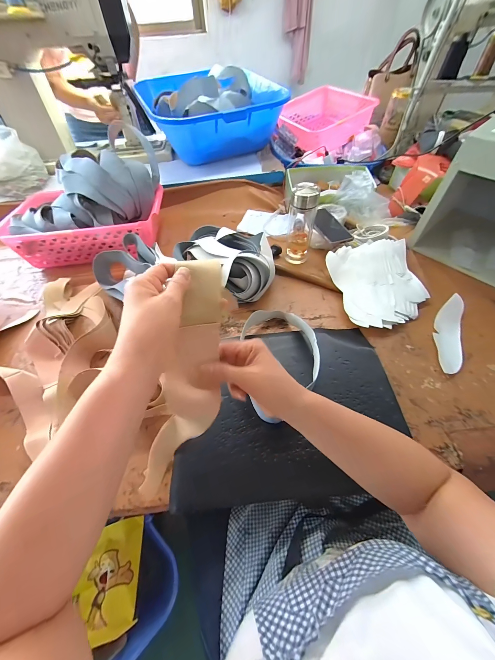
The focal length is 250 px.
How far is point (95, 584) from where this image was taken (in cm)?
69.8

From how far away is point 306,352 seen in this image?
0.545m

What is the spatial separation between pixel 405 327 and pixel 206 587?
64.3 centimetres

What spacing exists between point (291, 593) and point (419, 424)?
35.8 cm

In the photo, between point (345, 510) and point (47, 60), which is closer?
point (345, 510)

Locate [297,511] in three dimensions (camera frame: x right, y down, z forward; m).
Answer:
(0.094, 0.339, 0.468)

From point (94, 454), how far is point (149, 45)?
7.591 ft

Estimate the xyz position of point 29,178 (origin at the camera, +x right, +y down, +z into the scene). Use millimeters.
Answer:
(-729, -506, 838)

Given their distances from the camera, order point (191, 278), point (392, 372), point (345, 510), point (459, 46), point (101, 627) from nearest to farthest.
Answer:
point (191, 278) < point (345, 510) < point (392, 372) < point (101, 627) < point (459, 46)

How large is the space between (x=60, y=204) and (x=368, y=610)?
38.21 inches

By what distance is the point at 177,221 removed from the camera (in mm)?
890

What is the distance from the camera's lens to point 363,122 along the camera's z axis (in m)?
1.044

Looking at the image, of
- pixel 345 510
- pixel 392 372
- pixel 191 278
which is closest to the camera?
pixel 191 278

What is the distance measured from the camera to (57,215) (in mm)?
667

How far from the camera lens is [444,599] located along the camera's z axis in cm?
19.2

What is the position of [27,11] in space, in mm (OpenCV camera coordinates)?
(-593, -858, 675)

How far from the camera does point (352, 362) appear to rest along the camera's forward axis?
513mm

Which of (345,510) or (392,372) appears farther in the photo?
(392,372)

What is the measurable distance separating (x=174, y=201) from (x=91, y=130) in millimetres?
664

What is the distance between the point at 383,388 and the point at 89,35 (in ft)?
4.178

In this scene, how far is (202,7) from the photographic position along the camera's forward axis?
1.441 m

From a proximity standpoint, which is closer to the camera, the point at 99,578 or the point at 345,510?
the point at 345,510

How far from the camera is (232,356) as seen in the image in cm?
31.2
